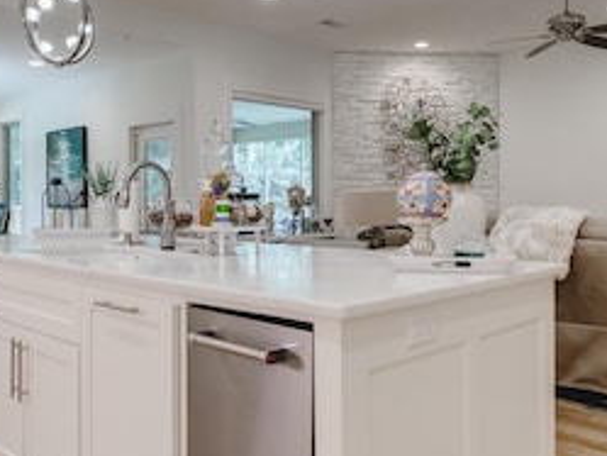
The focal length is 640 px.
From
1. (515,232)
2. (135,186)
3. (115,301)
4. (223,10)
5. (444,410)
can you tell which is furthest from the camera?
(223,10)

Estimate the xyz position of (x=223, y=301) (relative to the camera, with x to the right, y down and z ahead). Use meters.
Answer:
(-0.18, 0.16, 1.44)

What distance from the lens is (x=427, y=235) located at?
1.89 m

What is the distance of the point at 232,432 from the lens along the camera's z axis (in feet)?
4.72

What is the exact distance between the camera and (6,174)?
9.57 metres

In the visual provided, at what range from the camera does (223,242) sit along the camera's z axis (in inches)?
88.6

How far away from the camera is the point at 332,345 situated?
4.00 ft

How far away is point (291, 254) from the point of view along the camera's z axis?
2.37m

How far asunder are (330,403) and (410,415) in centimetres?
24

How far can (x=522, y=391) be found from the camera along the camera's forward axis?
1766mm

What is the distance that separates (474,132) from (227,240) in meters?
0.93

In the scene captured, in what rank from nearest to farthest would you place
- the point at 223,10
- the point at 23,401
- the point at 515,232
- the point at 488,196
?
the point at 23,401 < the point at 515,232 < the point at 223,10 < the point at 488,196

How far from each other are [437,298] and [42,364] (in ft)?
4.51

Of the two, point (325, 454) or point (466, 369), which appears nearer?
point (325, 454)

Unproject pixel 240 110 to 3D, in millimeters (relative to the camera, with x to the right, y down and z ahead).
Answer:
(-858, -1611, 8755)

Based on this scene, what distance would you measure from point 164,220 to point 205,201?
259 mm

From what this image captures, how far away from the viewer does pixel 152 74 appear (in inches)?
263

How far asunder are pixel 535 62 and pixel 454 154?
5813 millimetres

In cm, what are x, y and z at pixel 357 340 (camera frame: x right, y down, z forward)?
(10, 21, 124)

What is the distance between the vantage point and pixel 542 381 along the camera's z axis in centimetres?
185

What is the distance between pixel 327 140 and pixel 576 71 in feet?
9.26

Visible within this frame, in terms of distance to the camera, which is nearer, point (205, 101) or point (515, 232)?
point (515, 232)

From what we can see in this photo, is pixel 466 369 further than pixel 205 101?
No
